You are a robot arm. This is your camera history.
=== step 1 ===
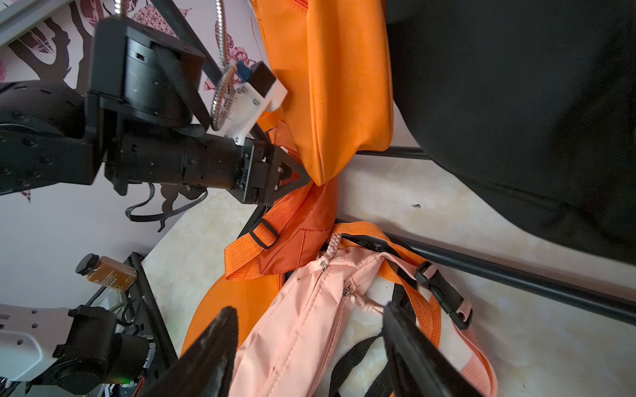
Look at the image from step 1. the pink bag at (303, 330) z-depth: 25.1 centimetres.
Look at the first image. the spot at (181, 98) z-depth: 18.4 centimetres.
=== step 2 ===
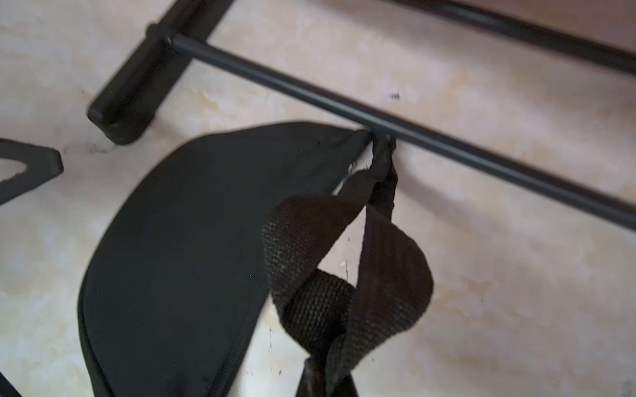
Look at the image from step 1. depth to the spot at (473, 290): 26.7 centimetres.
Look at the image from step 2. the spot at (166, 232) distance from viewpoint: 28.2 centimetres.
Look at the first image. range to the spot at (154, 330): 42.8 centimetres.
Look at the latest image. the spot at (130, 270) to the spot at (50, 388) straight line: 10.4 centimetres.
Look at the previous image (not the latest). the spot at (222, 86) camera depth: 20.8 centimetres.
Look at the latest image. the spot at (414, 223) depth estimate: 27.4 centimetres.
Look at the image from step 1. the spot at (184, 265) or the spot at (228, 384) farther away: The spot at (184, 265).
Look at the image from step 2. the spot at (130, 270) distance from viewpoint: 27.1 centimetres.
